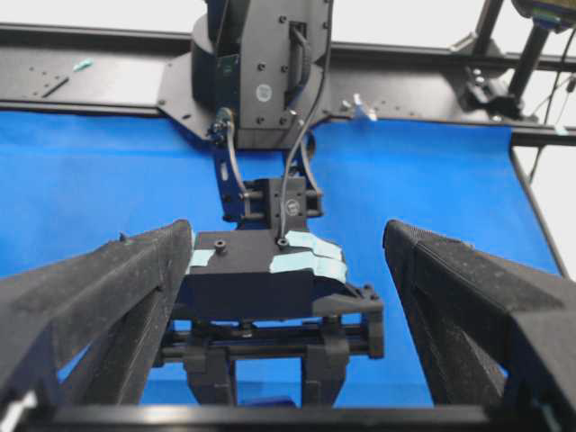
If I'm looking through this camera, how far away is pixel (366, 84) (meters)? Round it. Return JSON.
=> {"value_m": 0.74}
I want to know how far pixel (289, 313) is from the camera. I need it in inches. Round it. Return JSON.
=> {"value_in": 10}
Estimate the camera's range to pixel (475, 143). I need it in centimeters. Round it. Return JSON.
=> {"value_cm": 65}
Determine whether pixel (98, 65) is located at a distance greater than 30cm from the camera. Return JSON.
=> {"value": true}
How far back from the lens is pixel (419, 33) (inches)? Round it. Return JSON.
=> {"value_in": 33}
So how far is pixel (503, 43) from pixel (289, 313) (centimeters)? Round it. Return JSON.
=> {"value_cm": 69}
